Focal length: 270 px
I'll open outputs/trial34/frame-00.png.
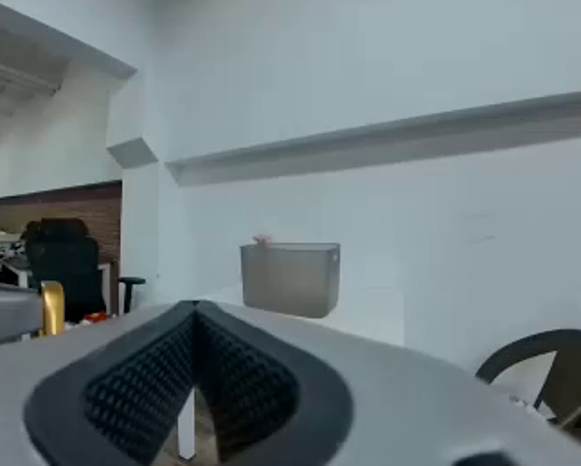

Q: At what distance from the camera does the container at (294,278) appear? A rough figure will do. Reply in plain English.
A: About 3 feet from the camera.
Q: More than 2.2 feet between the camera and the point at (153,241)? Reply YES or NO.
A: YES
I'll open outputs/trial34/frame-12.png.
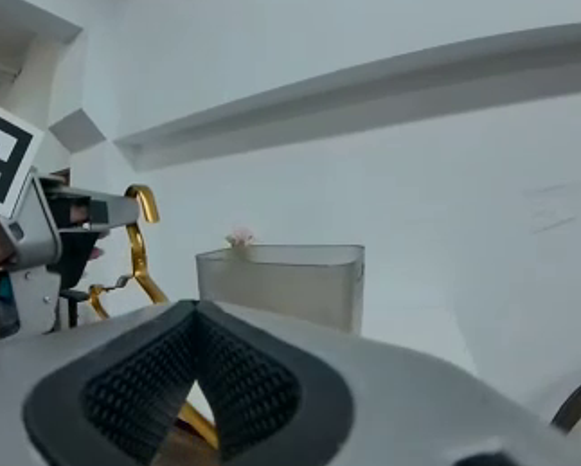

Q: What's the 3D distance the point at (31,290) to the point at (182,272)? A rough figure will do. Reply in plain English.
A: Close to 4 feet.
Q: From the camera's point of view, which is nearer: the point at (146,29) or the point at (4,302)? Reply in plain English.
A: It looks like the point at (4,302) is nearer.
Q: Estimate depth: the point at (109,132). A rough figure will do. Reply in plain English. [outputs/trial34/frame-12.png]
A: 3 feet, roughly.
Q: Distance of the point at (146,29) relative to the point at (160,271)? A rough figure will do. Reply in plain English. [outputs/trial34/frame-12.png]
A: Approximately 4 feet.
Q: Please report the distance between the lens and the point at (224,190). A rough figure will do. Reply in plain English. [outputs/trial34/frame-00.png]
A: Estimated at 5 feet.
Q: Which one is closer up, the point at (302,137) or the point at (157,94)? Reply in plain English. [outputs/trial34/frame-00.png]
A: Closer: the point at (302,137)
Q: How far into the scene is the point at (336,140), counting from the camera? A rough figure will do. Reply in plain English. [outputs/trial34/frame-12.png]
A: About 3 feet from the camera.
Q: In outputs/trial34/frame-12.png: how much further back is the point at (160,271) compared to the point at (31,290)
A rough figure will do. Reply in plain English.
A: Just about 4 feet.
